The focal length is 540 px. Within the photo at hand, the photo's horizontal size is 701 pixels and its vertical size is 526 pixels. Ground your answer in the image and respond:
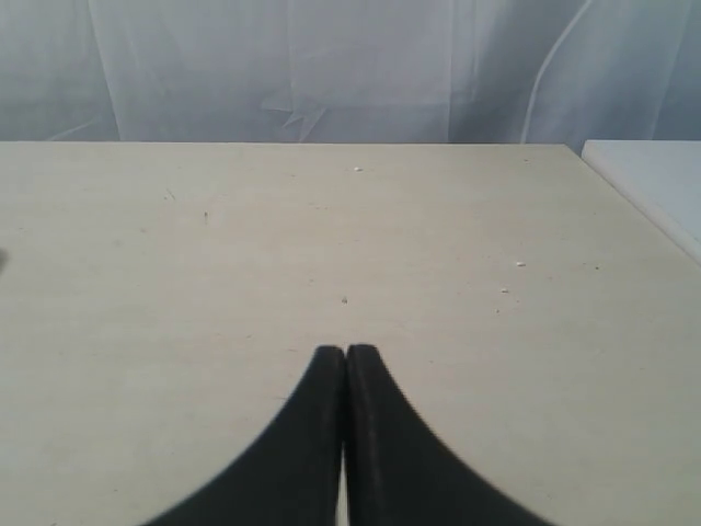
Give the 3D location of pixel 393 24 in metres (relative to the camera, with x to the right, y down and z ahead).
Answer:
(0.058, -0.278, 0.699)

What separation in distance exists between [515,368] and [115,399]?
257 millimetres

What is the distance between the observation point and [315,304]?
16.29 inches

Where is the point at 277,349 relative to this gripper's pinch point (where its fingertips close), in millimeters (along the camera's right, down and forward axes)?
(-49, 43, 252)

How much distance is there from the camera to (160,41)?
697 mm

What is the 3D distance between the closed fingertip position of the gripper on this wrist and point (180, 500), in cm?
20.9

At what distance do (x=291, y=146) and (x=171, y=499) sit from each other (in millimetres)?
456

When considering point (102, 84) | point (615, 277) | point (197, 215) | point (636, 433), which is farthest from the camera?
point (102, 84)

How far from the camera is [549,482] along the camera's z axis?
0.296 metres

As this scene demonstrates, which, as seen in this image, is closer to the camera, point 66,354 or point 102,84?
point 66,354

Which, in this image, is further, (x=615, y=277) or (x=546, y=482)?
(x=615, y=277)

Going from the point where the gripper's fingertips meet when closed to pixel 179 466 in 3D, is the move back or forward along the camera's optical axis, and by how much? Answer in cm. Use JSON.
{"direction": "forward", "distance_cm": 17.6}

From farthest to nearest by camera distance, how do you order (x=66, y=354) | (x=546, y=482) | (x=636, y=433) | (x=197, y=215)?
(x=197, y=215) > (x=66, y=354) > (x=636, y=433) > (x=546, y=482)

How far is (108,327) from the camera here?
0.385 meters

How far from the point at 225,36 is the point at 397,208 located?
0.346 meters

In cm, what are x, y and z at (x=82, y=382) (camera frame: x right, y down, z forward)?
(-16.7, 9.0, 34.3)

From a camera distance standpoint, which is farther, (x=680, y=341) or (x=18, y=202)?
(x=18, y=202)

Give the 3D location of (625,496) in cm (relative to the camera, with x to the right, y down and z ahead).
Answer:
(14.8, 13.7, 29.0)

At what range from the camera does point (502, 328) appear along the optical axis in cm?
39.9

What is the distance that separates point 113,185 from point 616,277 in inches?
19.13

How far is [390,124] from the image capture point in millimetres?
770

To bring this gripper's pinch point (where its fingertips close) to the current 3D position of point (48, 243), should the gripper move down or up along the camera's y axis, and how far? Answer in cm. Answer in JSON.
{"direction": "up", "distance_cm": 2.9}

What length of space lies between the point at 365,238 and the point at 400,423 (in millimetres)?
411

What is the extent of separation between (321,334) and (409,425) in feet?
1.005

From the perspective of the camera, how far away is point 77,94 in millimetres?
731

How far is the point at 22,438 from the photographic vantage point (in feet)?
1.008

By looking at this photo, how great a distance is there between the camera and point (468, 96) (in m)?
0.755
